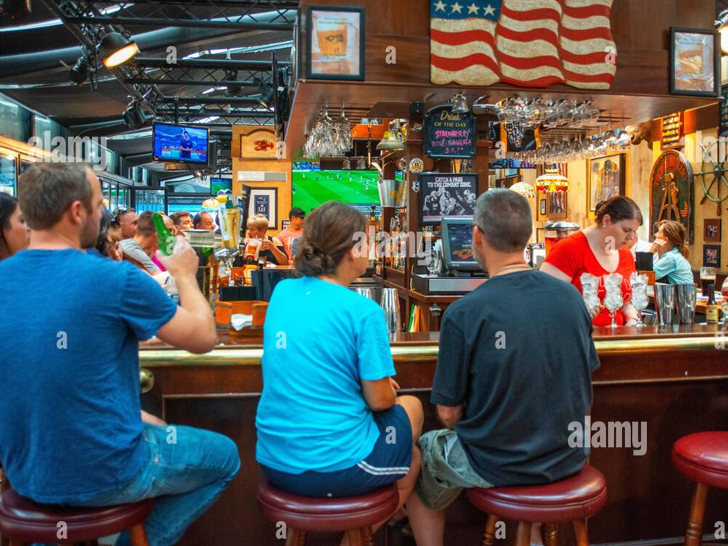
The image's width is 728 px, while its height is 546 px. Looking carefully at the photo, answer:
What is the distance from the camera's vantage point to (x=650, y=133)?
31.7 feet

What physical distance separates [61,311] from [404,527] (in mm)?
1621

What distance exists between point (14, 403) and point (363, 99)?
3009mm

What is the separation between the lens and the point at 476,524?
2814 mm

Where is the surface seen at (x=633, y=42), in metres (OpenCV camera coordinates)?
(1.57, -1.34, 3.98)

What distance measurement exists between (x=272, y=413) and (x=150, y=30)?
29.8 feet

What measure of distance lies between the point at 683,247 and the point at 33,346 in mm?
5117

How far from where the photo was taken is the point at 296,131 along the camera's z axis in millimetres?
6005

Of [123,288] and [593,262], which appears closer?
[123,288]

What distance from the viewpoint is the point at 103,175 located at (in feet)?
57.5

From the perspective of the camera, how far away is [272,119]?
54.6 ft

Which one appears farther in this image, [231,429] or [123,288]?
[231,429]

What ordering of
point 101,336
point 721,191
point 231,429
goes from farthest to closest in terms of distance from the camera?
point 721,191
point 231,429
point 101,336

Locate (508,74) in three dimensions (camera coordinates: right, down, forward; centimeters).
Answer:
(80, -110, 381)

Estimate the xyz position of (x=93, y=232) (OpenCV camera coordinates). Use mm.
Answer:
(-758, -114, 1975)

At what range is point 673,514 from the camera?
293 centimetres

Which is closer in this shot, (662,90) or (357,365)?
(357,365)

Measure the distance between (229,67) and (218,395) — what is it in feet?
30.8

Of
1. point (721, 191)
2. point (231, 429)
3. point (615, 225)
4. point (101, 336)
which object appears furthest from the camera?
point (721, 191)

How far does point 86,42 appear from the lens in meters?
8.29

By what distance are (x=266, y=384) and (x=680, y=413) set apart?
1.86m

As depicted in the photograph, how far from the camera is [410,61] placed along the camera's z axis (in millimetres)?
3772

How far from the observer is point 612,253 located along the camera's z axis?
3.85 metres
